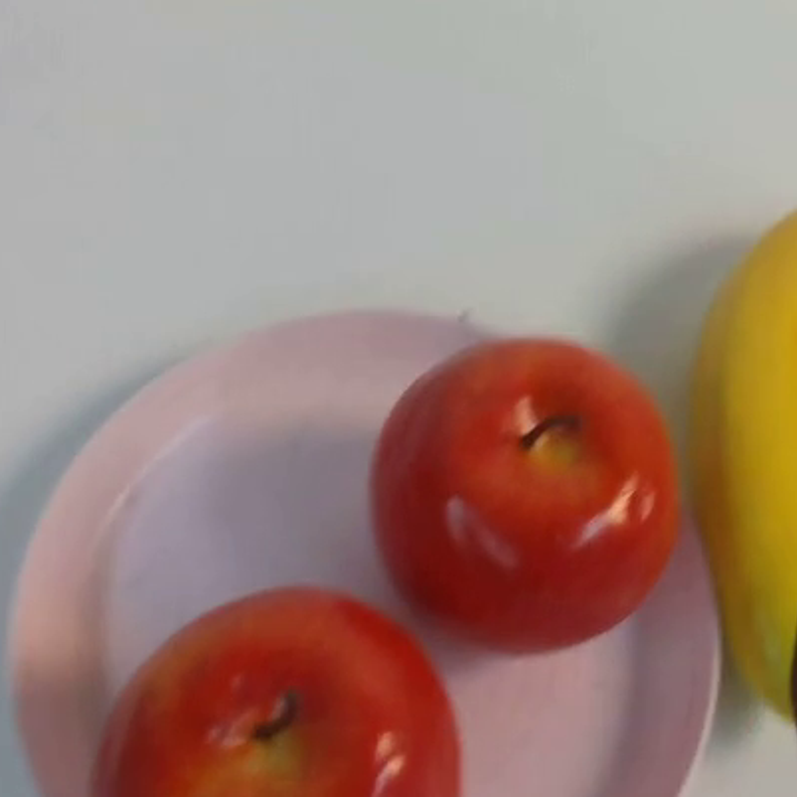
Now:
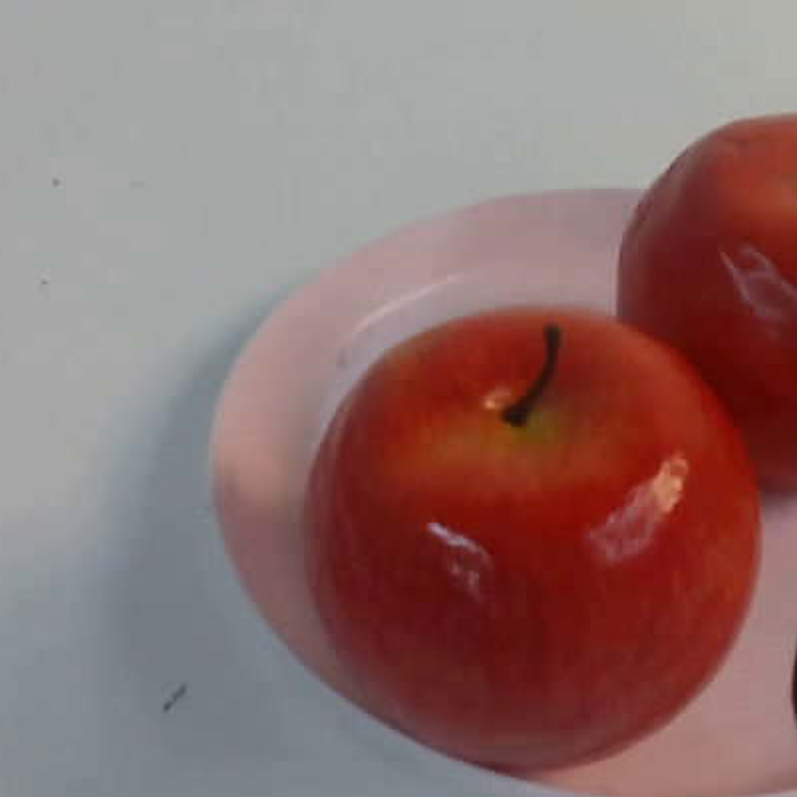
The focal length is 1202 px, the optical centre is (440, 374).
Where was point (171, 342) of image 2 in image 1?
out of view
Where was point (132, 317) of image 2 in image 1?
out of view
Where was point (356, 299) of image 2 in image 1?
[144, 439]
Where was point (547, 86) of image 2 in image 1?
[328, 124]
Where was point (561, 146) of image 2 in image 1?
[339, 209]
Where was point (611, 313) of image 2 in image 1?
[378, 430]
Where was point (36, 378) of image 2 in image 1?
out of view
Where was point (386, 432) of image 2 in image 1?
[158, 764]
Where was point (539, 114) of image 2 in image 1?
[319, 165]
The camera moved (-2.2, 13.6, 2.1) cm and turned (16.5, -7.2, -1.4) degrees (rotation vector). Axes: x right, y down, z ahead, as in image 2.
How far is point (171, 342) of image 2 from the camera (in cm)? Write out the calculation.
Match in image 1: out of view, so can't triangulate
Depth ≈ 32.0 cm
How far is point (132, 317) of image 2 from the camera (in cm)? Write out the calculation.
Match in image 1: out of view, so can't triangulate
Depth ≈ 32.8 cm
